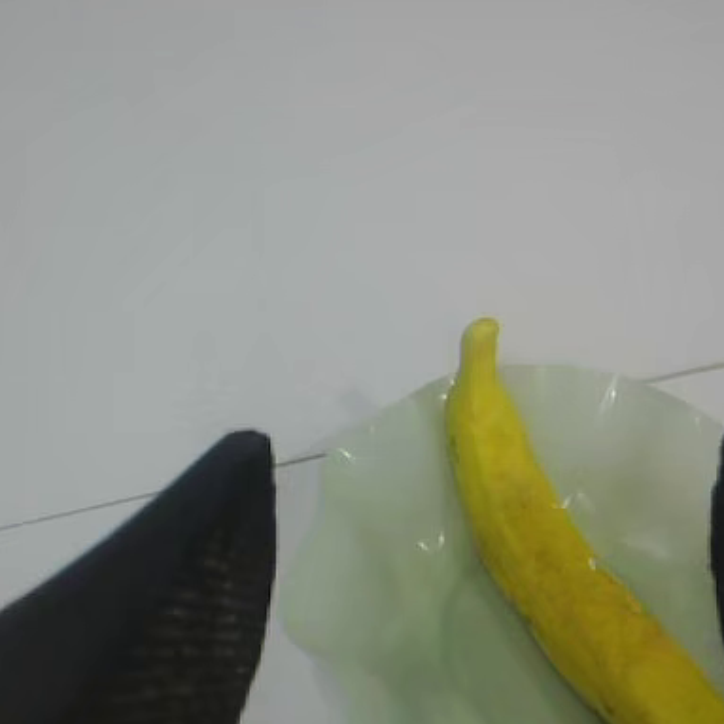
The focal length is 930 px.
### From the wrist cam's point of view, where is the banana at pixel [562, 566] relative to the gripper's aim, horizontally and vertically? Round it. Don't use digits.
Right by one inch, then down by seven inches

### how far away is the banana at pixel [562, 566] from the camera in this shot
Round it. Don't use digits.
Fifteen inches

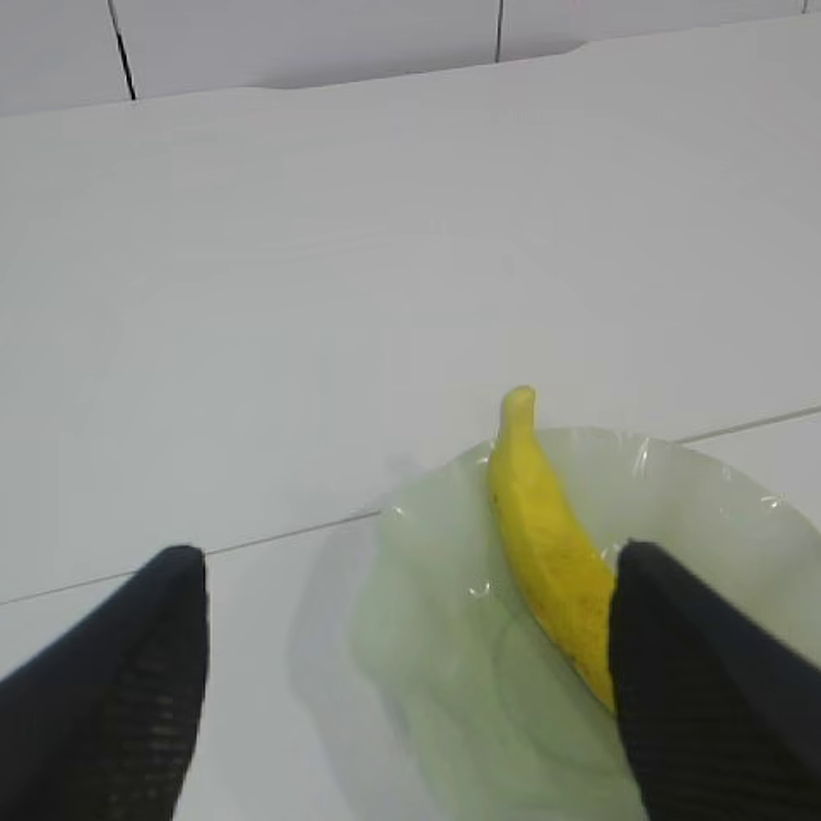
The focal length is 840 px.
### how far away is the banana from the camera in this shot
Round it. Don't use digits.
Sixteen inches

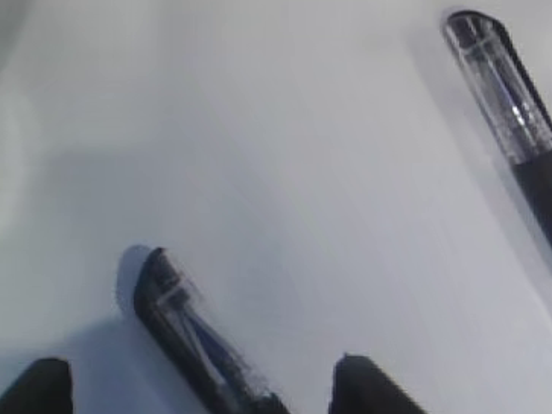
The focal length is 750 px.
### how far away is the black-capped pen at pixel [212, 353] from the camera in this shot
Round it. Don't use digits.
Six inches

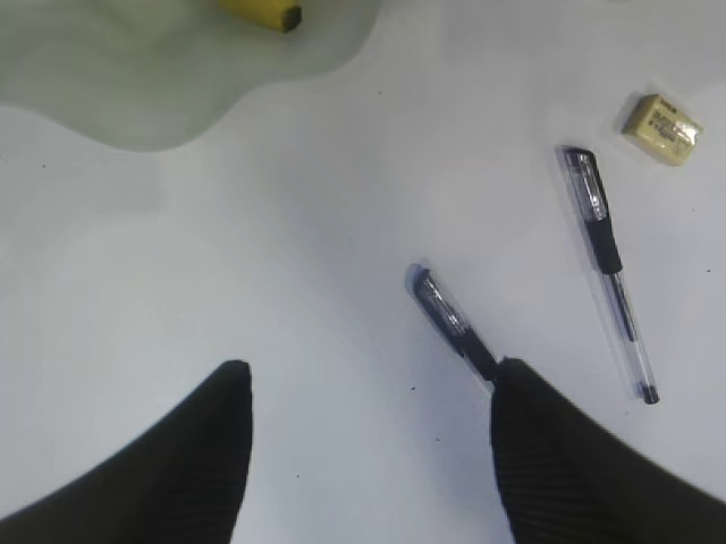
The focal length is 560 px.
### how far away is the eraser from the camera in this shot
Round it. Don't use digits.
Eleven inches

